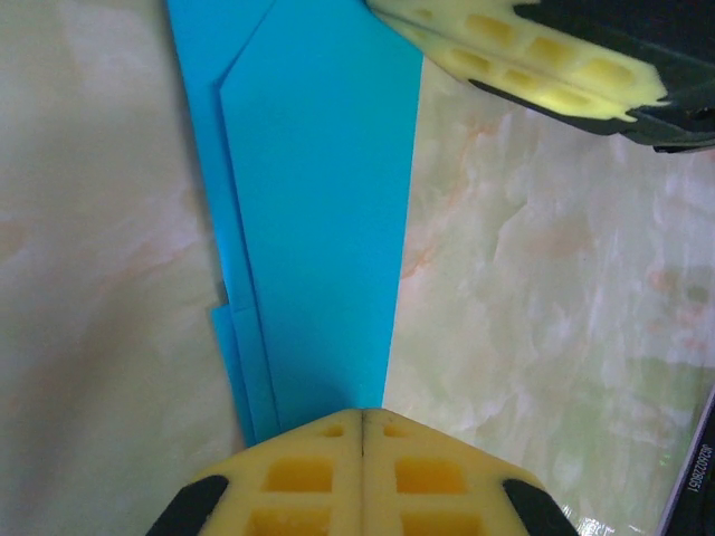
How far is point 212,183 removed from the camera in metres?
0.074

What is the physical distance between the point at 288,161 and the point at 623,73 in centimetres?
6.2

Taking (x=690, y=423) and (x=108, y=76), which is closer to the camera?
(x=108, y=76)

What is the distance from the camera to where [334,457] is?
0.071m

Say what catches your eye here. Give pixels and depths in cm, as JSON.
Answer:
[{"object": "paper", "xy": [318, 201], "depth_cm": 8.5}]

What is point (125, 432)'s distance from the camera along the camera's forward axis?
0.067 metres

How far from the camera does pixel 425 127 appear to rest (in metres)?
0.110

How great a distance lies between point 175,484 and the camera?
0.237ft

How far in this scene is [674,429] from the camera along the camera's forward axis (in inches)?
10.58

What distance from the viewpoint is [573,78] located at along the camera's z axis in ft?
0.284

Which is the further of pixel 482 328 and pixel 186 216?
pixel 482 328

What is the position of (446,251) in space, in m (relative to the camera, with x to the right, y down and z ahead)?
(0.023, -0.004, 0.116)

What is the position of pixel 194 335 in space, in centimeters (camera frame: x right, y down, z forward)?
(-2.7, 1.1, 7.4)

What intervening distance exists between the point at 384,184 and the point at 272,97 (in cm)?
3.1

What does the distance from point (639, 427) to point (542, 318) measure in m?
0.128

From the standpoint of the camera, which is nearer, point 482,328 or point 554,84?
point 554,84

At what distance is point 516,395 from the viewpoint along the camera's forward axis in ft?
0.470

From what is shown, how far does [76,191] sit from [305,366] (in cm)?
4.8
